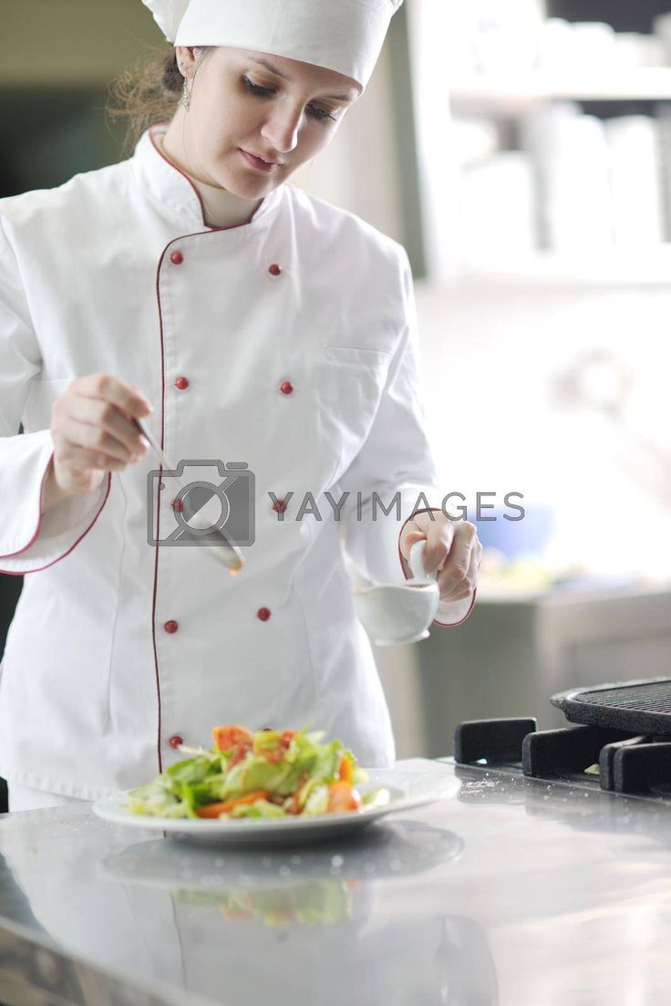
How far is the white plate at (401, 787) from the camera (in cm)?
255.5
